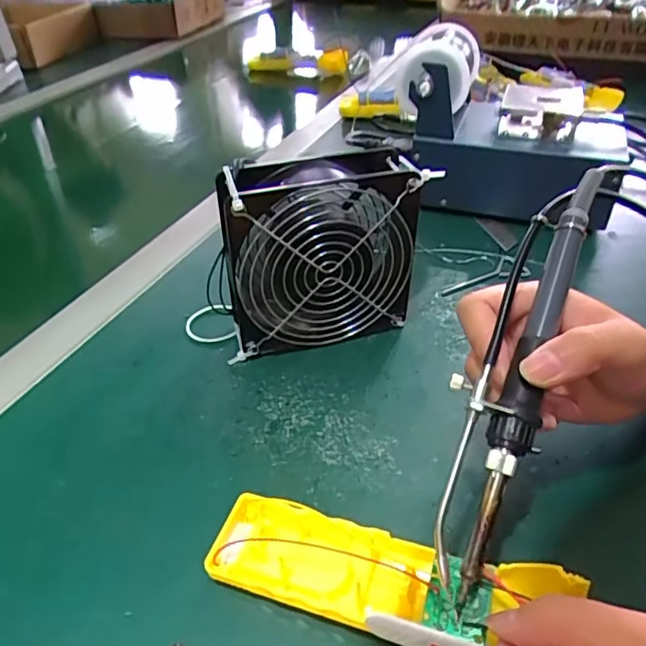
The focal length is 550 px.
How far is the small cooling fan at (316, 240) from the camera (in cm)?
36.7
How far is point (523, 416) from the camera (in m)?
0.245
